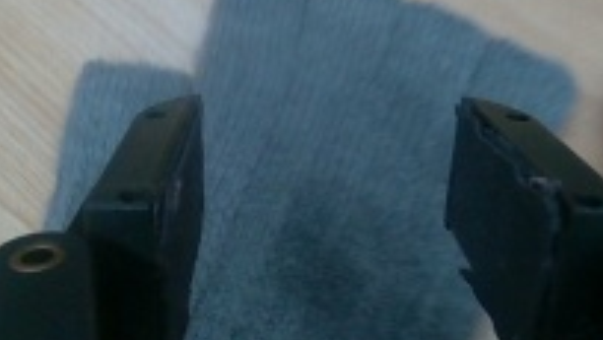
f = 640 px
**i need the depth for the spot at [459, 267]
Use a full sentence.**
From the lens, the spot at [459, 267] is about 5.4 inches away.

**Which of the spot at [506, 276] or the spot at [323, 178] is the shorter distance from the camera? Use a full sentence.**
The spot at [506, 276] and the spot at [323, 178] differ in depth, and the closer of them is the spot at [506, 276].

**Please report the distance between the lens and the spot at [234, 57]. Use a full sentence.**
Seen from the camera, the spot at [234, 57] lies at a depth of 6.4 inches.

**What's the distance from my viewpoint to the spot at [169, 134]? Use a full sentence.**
In this image, the depth of the spot at [169, 134] is roughly 3.5 inches.

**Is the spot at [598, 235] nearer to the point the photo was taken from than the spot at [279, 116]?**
yes

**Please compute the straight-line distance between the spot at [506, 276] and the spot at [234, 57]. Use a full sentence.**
Between the spot at [506, 276] and the spot at [234, 57], the distance is 3.9 inches.

